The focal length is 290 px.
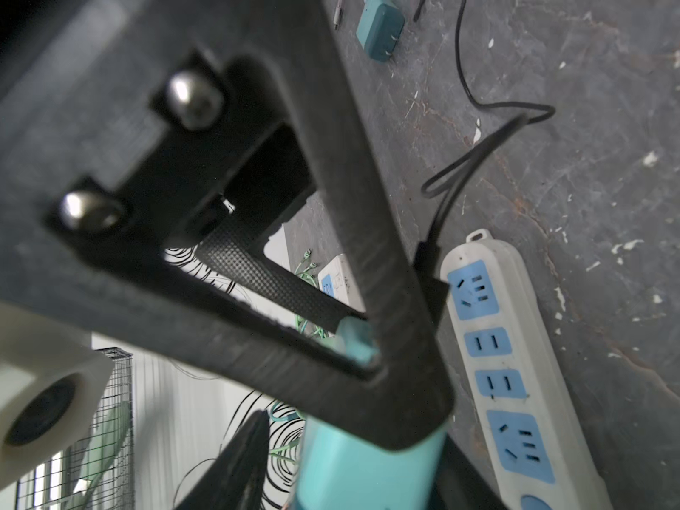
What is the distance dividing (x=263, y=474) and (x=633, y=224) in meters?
0.197

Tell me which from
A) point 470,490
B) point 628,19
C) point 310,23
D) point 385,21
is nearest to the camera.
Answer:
point 310,23

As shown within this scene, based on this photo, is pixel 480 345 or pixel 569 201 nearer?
pixel 569 201

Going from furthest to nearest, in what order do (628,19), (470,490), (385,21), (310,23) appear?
(385,21) > (628,19) > (470,490) > (310,23)

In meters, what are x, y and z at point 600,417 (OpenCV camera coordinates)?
(0.147, 0.086, 0.157)

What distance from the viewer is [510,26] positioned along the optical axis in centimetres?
19.2

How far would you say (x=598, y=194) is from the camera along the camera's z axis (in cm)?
15.5

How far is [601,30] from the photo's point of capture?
15.0 centimetres

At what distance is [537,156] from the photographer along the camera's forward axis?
18.1 cm

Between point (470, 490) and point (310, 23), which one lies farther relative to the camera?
point (470, 490)

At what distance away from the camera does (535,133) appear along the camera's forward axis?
0.181 metres

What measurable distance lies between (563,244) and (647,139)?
59 millimetres

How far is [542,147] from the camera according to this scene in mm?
178

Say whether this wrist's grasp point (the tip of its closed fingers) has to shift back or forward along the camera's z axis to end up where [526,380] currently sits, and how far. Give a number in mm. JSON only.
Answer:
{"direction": "forward", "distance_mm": 72}

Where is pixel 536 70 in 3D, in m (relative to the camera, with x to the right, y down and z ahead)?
(0.124, -0.108, 0.179)

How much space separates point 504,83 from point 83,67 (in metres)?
0.235

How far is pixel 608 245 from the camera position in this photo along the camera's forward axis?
0.152 m

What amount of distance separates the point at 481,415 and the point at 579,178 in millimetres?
153

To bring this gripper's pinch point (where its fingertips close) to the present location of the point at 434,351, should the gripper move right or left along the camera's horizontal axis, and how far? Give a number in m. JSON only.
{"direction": "right", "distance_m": 0.016}

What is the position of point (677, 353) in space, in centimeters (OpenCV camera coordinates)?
(15.9, 4.3, 13.1)

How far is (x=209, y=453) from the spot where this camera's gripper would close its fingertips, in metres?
0.608

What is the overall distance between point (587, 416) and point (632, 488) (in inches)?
1.32

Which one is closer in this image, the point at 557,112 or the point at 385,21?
the point at 557,112

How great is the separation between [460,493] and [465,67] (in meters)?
0.257

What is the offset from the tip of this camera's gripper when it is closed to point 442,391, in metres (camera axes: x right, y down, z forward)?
(0.018, -0.029, -0.043)

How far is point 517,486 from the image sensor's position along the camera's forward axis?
0.569ft

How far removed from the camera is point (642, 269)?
0.461 ft
